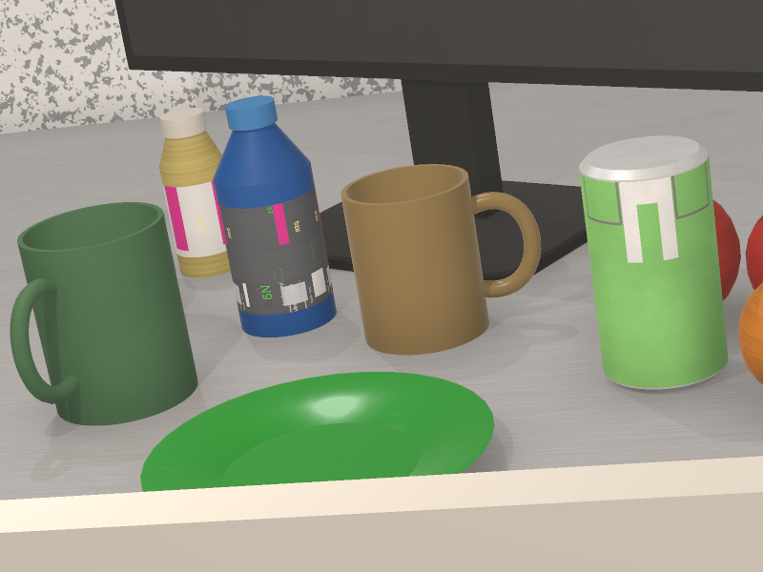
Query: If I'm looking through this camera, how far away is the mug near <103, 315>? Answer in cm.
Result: 97.1
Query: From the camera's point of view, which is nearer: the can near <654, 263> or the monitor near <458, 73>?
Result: can
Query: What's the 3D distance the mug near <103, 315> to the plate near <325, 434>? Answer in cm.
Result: 14.5
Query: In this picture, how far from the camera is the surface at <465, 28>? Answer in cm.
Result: 114.4
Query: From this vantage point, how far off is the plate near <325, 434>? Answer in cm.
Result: 92.6
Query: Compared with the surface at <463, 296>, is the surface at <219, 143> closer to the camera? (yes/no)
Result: No.
